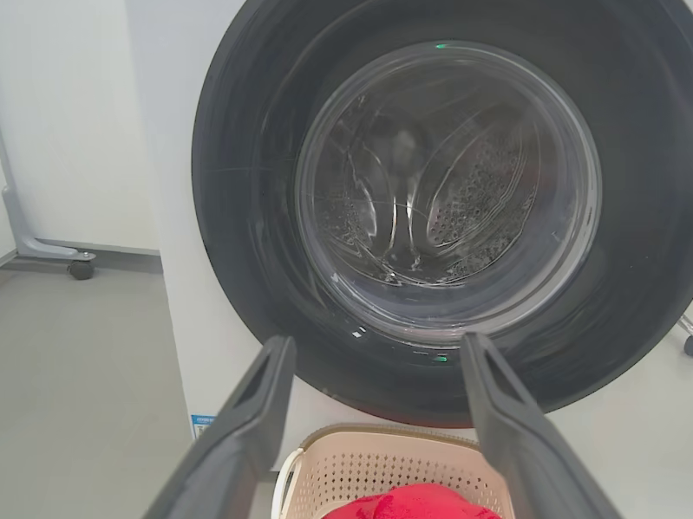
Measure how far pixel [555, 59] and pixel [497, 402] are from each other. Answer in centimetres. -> 37.2 cm
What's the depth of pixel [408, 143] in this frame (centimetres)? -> Approximately 44.6 cm.
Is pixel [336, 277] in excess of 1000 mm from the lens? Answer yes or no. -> No
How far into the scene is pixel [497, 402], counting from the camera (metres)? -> Close to 0.076 m.
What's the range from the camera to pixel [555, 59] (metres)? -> Around 0.355 m.
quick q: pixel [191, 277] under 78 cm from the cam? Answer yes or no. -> Yes
